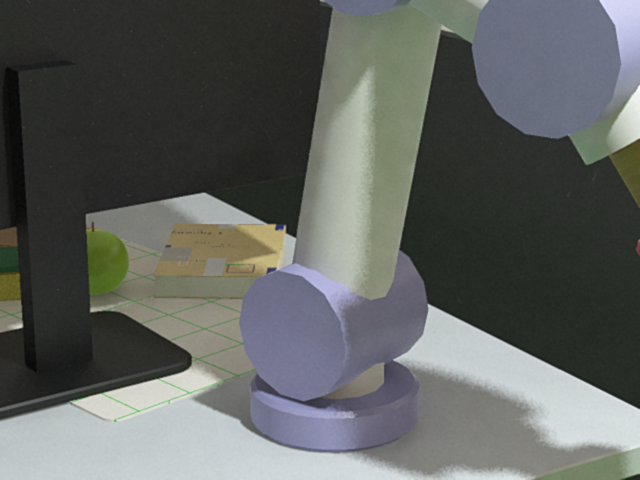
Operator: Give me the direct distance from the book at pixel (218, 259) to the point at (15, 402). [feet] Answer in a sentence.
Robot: As the crow flies, the book at pixel (218, 259) to the point at (15, 402) is 1.2 feet.
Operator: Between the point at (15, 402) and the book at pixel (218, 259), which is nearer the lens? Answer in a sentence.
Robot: In this photo, of the book at pixel (218, 259) and the point at (15, 402), the one closer to the camera is the point at (15, 402).
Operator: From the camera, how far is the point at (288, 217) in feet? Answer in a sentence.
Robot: The camera is separated from the point at (288, 217) by 6.9 feet.
